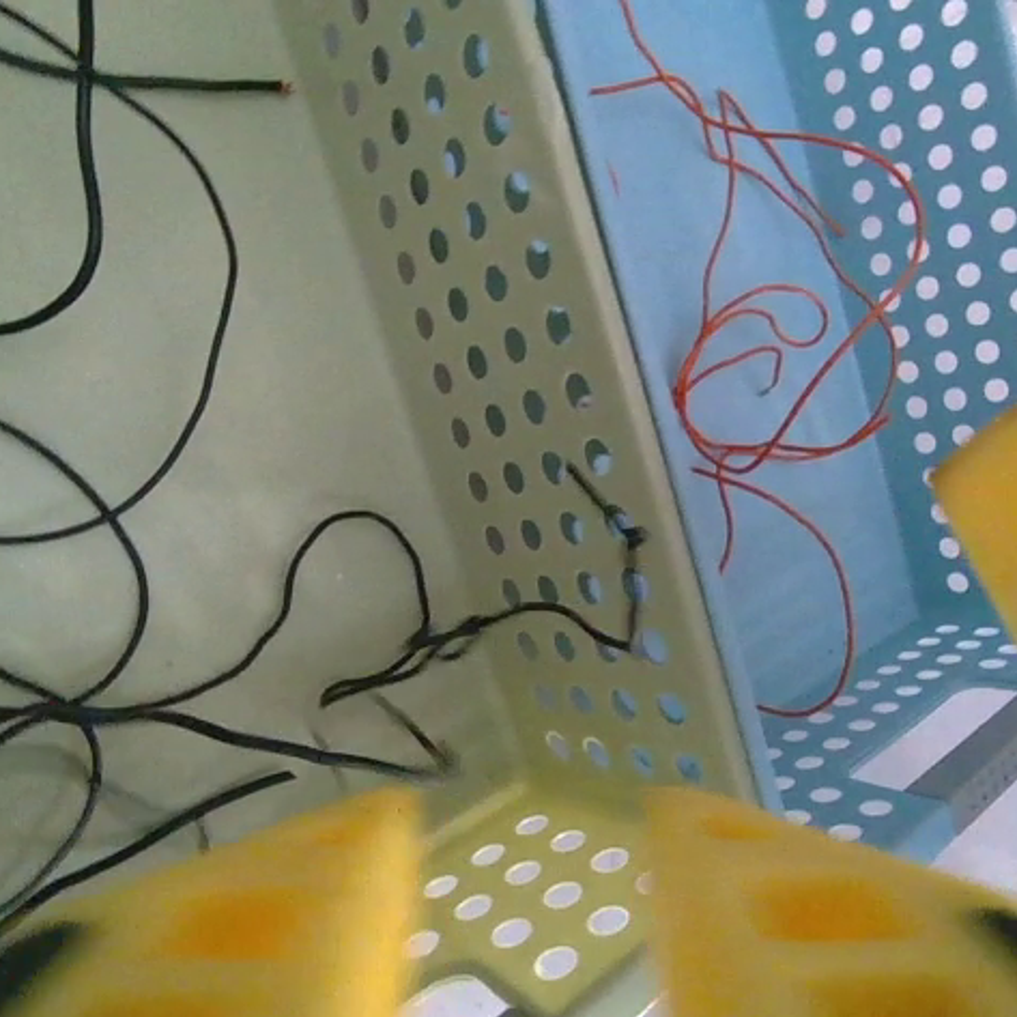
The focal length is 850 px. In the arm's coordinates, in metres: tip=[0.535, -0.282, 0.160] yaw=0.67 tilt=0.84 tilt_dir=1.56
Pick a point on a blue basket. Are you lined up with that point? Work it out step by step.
Blue basket: pixel (944, 239)
Where the gripper would land if lowered straight down: (220, 742)
Gap right in the image ≈ 0.243 m
Gap up in the image ≈ 0.171 m
Image right, in the arm's axes = (cos(yaw), sin(yaw)) = (cos(0.67), sin(0.67)) = (0.784, 0.621)
Image up, in the arm's axes = (-sin(yaw), cos(yaw)) = (-0.621, 0.784)
Move = gap right * image right + gap up * image up = 0.243 * (0.784, 0.621) + 0.171 * (-0.621, 0.784) = (0.084, 0.285) m
Goal = tip + move = (0.535, -0.282) + (0.084, 0.285) = (0.619, 0.003) m
Distance to move = sqrt(0.084^2 + 0.285^2) = 0.297 m
Lined up (within 0.02 m)? 0.297 >= 0.02, so no
